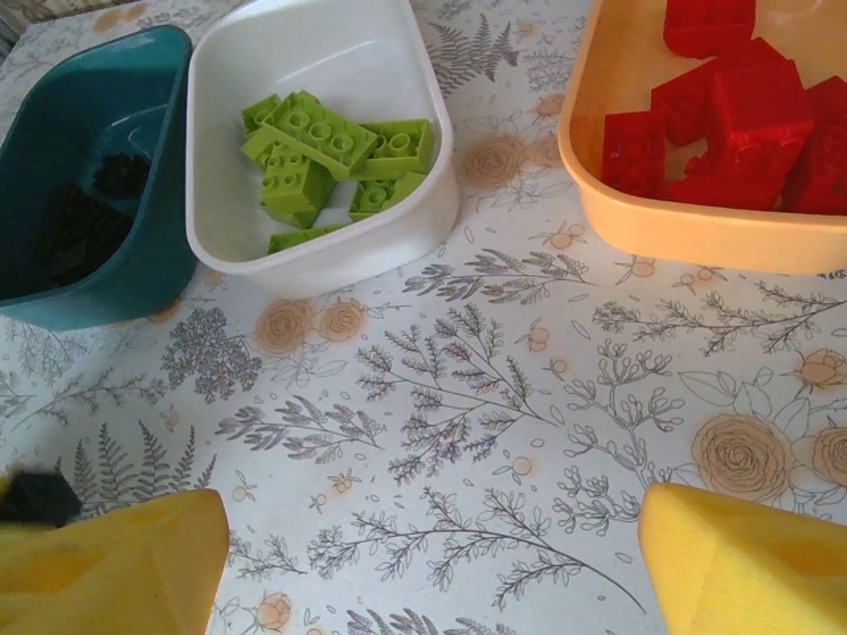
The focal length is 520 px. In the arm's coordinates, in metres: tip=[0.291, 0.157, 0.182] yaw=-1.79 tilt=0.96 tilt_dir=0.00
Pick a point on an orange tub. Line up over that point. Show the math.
Orange tub: at (625, 58)
Going straight down, the gripper lands at: (542, 558)
Gap right in the picture ≈ 0.089 m
Gap up in the picture ≈ 0.287 m
Picture right, in the arm's axes = (cos(yaw), sin(yaw)) = (cos(-1.79), sin(-1.79)) = (-0.217, -0.976)
Picture up, in the arm's axes = (-sin(yaw), cos(yaw)) = (0.976, -0.217)
Move = gap right × picture right + gap up × picture up = 0.089 × (-0.217, -0.976) + 0.287 × (0.976, -0.217) = (0.261, -0.149) m
New position = tip + move = (0.291, 0.157) + (0.261, -0.149) = (0.552, 0.008) m
Length of the move = √(0.261² + (-0.149)²) = 0.301 m
Lined up before the move (within 0.02 m)? 0.301 ≥ 0.02, so no
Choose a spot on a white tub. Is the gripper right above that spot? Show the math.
White tub: at (348, 52)
Going straight down, the gripper lands at: (542, 558)
Gap right in the picture ≈ -0.108 m
Gap up in the picture ≈ 0.376 m
Picture right, in the arm's axes = (cos(yaw), sin(yaw)) = (cos(-1.79), sin(-1.79)) = (-0.217, -0.976)
Picture up, in the arm's axes = (-sin(yaw), cos(yaw)) = (0.976, -0.217)
Move = gap right × picture right + gap up × picture up = -0.108 × (-0.217, -0.976) + 0.376 × (0.976, -0.217) = (0.390, 0.024) m
New position = tip + move = (0.291, 0.157) + (0.390, 0.024) = (0.681, 0.181) m
Length of the move = √(0.390² + 0.024²) = 0.391 m
Lined up (within 0.02 m)? 0.391 ≥ 0.02, so no
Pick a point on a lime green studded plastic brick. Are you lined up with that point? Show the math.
Lime green studded plastic brick: at (319, 132)
Going straight down, the gripper lands at: (542, 558)
Gap right in the picture ≈ -0.102 m
Gap up in the picture ≈ 0.241 m
Picture right, in the arm's axes = (cos(yaw), sin(yaw)) = (cos(-1.79), sin(-1.79)) = (-0.217, -0.976)
Picture up, in the arm's axes = (-sin(yaw), cos(yaw)) = (0.976, -0.217)
Move = gap right × picture right + gap up × picture up = -0.102 × (-0.217, -0.976) + 0.241 × (0.976, -0.217) = (0.257, 0.047) m
New position = tip + move = (0.291, 0.157) + (0.257, 0.047) = (0.548, 0.204) m
Length of the move = √(0.257² + 0.047²) = 0.261 m
Lined up (within 0.02 m)? 0.261 ≥ 0.02, so no
